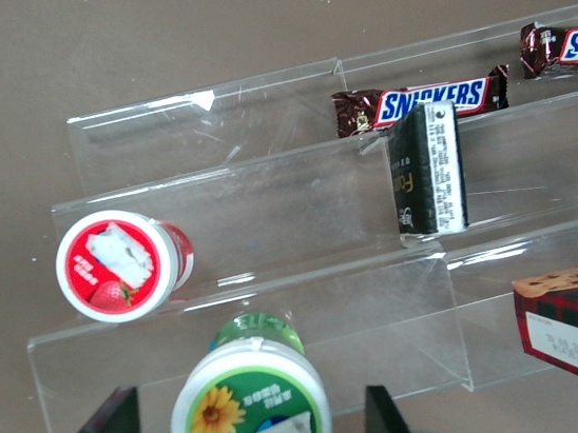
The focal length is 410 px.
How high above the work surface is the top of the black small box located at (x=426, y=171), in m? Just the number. 0.144
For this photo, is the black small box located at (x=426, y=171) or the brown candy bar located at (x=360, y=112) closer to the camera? black small box
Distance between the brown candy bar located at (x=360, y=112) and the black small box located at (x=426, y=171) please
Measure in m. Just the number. 0.120
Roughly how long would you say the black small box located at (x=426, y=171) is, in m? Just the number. 0.073
